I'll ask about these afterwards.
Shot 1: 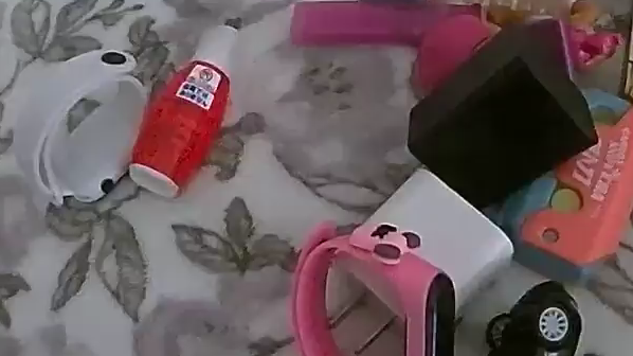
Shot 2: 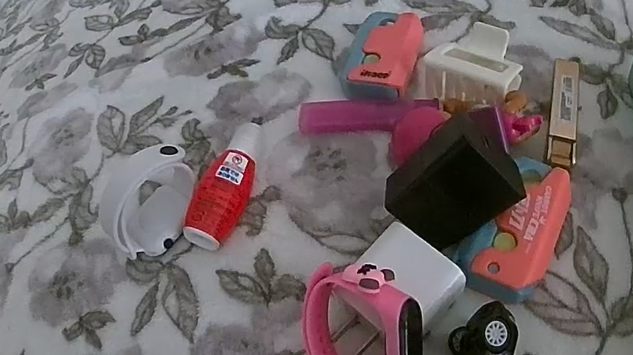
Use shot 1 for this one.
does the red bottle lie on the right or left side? left
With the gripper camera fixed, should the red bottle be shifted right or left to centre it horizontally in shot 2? right
